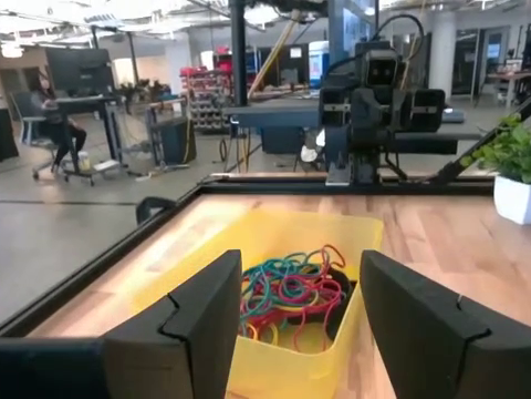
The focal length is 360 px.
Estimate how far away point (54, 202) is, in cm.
289.3
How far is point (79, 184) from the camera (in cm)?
324.6
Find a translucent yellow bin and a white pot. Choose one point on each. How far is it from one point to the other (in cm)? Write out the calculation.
Translucent yellow bin: pixel (274, 371), depth: about 24.5 cm
White pot: pixel (526, 201), depth: about 50.7 cm
Difference in the image plane: about 38.1 cm
Depth difference = 50.7 - 24.5 = 26.2 cm
Total distance = sqrt(difference in the image plane^2 + depth difference^2) = sqrt(38.1^2 + 26.2^2) = 46.2 cm
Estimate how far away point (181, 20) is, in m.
4.149
